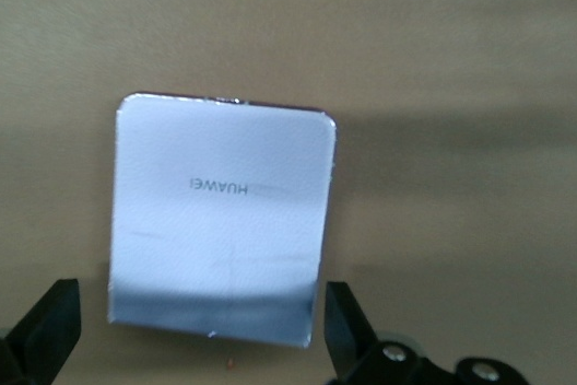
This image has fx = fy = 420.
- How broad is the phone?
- 2.9 in.
